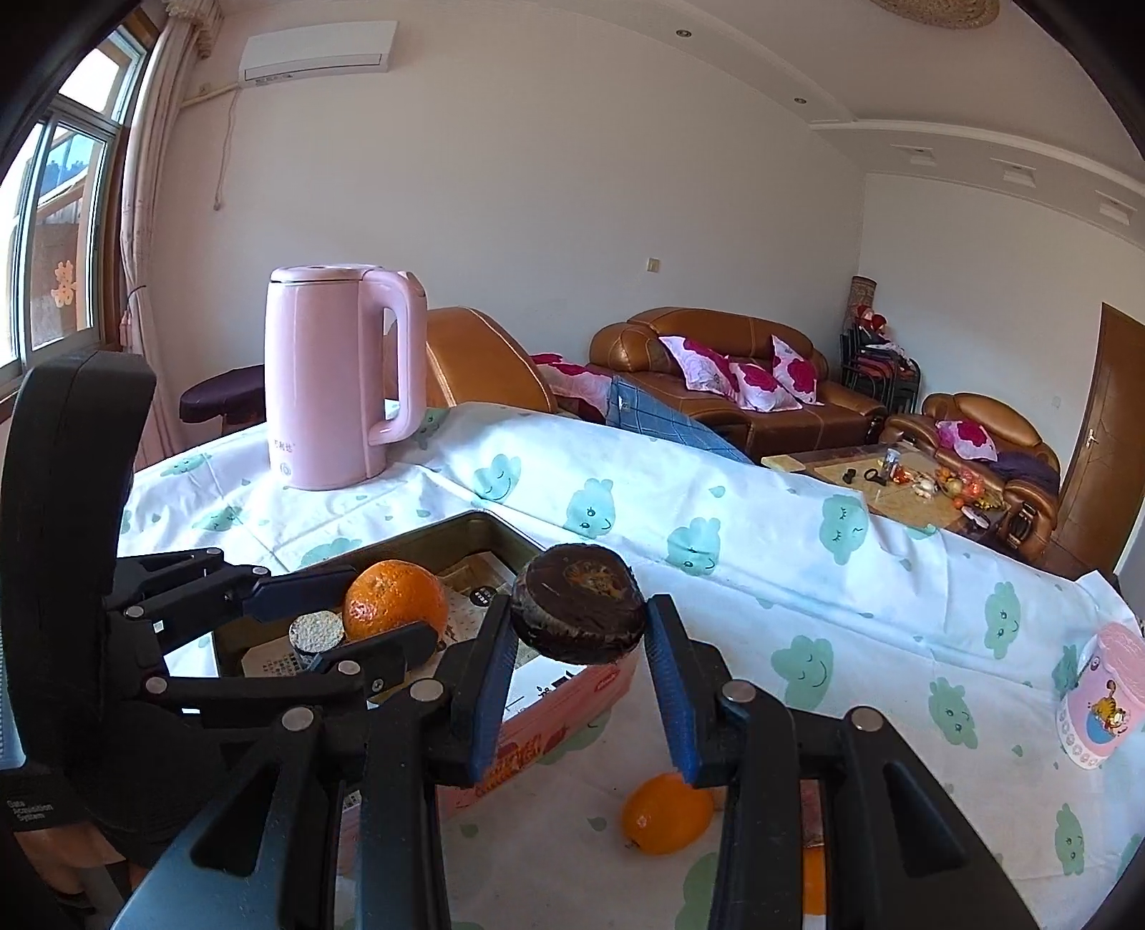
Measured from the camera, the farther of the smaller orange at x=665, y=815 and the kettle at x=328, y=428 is the kettle.
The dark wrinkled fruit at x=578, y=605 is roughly 3.3 cm across.
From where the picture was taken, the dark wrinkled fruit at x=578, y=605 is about 10.4 cm away.
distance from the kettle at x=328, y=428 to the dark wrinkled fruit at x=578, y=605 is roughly 36.3 cm
